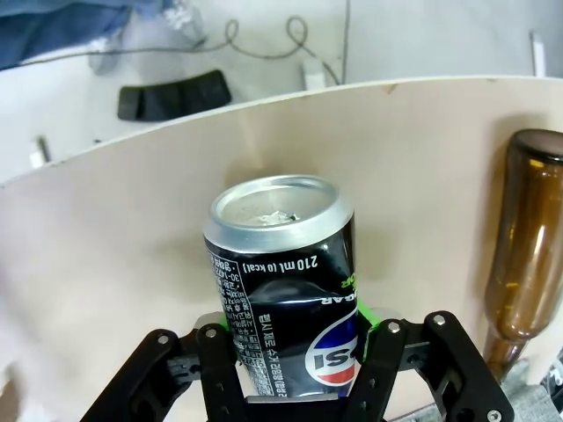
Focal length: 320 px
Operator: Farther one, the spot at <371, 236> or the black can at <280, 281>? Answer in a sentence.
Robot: Between the spot at <371, 236> and the black can at <280, 281>, the greater distance from the camera belongs to the spot at <371, 236>.
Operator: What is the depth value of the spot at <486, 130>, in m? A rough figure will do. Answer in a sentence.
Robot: In camera coordinates, the spot at <486, 130> has a depth of 0.12 m.
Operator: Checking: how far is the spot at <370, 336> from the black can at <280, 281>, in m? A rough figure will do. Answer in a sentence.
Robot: distance from the spot at <370, 336> to the black can at <280, 281> is roughly 0.04 m
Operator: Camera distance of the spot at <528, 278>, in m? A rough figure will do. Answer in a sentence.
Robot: The spot at <528, 278> appears at a camera distance of 0.12 m.
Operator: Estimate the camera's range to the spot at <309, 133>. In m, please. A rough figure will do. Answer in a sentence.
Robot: The depth of the spot at <309, 133> is 0.11 m.
